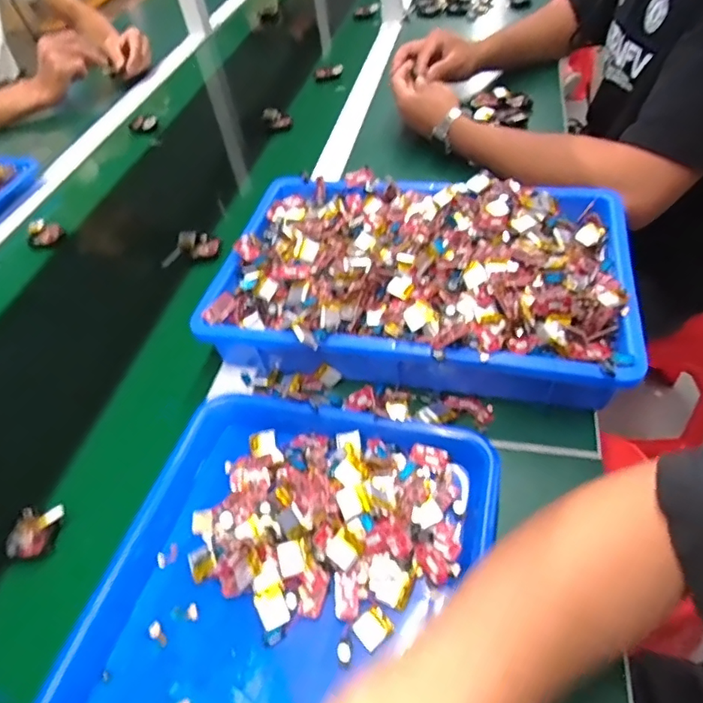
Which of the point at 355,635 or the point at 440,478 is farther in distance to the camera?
the point at 440,478

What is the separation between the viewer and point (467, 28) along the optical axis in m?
1.05

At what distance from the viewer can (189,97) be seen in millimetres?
1212

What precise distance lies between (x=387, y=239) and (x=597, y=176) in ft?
0.80

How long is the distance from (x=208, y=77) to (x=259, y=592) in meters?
1.18

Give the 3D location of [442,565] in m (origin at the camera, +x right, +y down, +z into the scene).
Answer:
(0.061, 0.144, 0.362)

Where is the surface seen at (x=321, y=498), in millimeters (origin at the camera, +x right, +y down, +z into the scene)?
(-20, 101, 369)

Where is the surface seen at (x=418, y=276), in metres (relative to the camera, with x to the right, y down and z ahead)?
(0.058, -0.064, 0.462)

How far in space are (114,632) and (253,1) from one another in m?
2.31

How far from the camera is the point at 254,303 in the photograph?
0.50 metres

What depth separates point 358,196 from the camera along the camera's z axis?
1.852 feet

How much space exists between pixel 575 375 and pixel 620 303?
7.7 centimetres

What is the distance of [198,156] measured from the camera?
4.251 ft

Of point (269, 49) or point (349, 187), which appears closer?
point (349, 187)

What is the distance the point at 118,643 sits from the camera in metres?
0.36

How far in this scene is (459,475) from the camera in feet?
1.30

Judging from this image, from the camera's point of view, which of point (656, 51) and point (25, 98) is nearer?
point (656, 51)

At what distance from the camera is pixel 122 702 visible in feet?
1.10

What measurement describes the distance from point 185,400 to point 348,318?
189 mm

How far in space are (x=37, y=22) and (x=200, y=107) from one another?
14.14 inches

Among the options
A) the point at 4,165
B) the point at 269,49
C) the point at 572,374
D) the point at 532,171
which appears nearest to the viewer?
the point at 572,374

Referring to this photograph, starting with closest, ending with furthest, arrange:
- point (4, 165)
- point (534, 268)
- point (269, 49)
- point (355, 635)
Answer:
1. point (355, 635)
2. point (534, 268)
3. point (4, 165)
4. point (269, 49)

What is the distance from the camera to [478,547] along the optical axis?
0.37 meters
